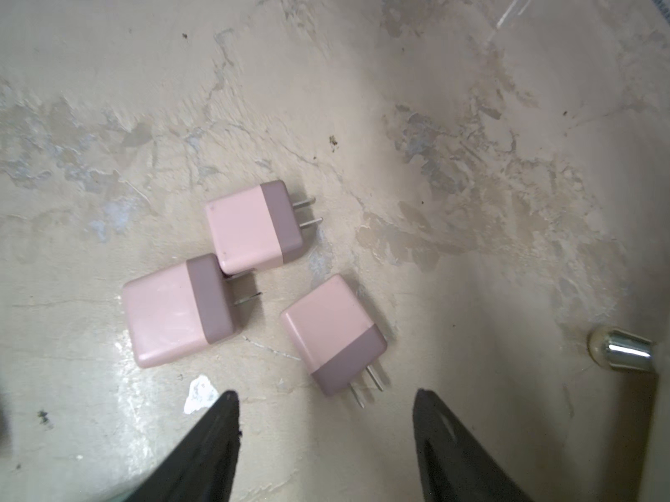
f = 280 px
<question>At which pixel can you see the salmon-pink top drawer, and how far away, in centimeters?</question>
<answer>Salmon-pink top drawer not visible</answer>
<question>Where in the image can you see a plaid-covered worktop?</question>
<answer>Can't see any plaid-covered worktop</answer>
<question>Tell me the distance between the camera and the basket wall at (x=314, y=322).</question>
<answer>Basket wall not visible</answer>
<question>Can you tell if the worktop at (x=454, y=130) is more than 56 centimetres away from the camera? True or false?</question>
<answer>False</answer>
